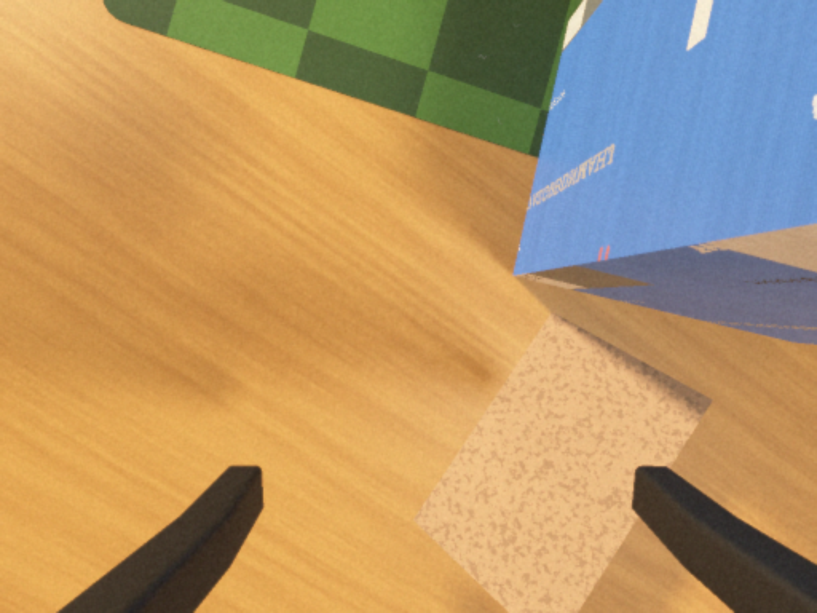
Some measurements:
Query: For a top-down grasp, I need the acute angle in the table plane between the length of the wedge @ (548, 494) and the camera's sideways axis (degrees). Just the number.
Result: 55
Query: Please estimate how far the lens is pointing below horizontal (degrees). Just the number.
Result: 84
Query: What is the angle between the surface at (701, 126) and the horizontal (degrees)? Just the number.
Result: 90
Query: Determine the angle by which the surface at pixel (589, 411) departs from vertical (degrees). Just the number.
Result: 58
